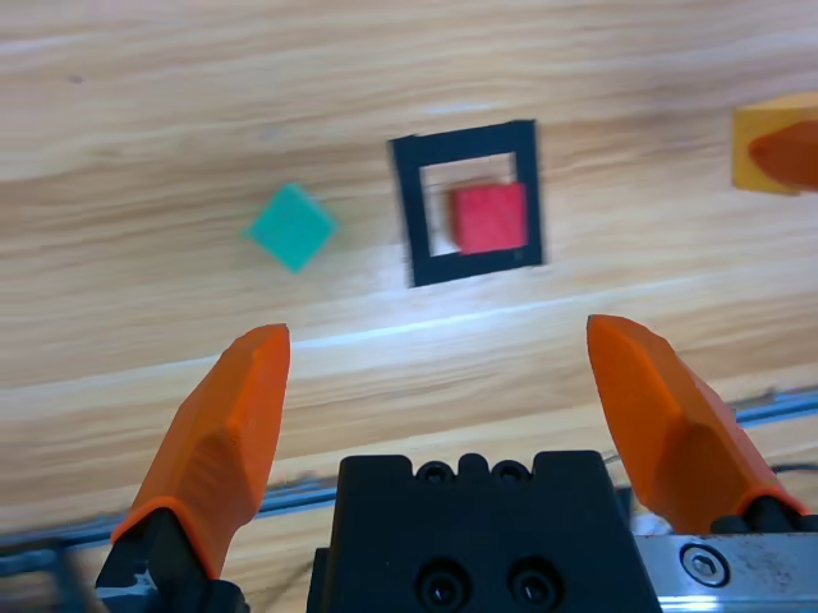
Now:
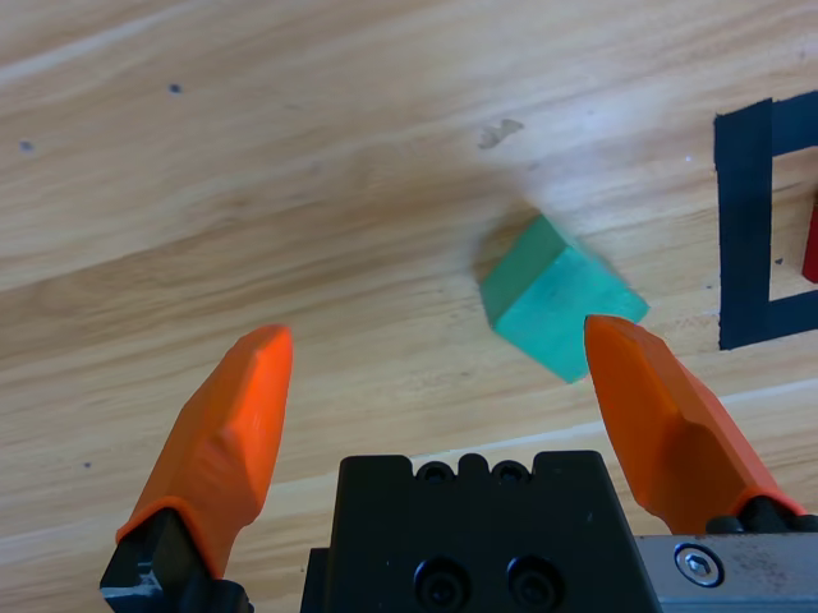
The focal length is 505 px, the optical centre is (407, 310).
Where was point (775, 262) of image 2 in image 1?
[435, 230]
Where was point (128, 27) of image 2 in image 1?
[52, 39]
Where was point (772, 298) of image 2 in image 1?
[432, 254]
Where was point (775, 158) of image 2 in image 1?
[421, 168]
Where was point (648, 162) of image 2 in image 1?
[356, 160]
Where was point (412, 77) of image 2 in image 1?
[221, 94]
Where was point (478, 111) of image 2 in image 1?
[258, 118]
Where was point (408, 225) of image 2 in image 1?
[214, 181]
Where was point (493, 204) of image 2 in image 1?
[267, 175]
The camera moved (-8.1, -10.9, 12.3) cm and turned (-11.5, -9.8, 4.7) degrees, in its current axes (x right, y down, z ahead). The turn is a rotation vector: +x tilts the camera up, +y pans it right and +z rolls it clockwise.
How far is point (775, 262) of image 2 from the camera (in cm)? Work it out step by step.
Same point in image 1: (435, 230)
Lens distortion: small
Without the rotation = (435, 230) rotated by (11.5, 9.8, -4.7) degrees = (516, 112)
Shift in x = 516 − 775 = -259 px
Pixels from centre = 516 − 407 = 109 px
Depth = (focal length × move right − pixels from centre × move ahead) ÷ shift = (505 × (-8.1) − 109 × 12.3) ÷ (-259) = (-4090.5 − 1340.7) ÷ (-259) = -5431.2 ÷ (-259) = 21.0 cm
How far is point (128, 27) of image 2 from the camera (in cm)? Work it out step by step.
Same point in image 1: (52, 39)
Lens distortion: small
Without the rotation = (52, 39) rotated by (11.5, 9.8, -4.7) degrees = (109, -40)
Shift in y = -40 − 27 = -67 px
Pixels from centre = -40 − 310 = -350 px
Depth = (focal length × move down − pixels from centre × move ahead) ÷ shift = (505 × (-10.9) − (-350) × 12.3) ÷ (-67) = (-5504.5 − (-4305)) ÷ (-67) = -1199.5 ÷ (-67) = 17.9 cm
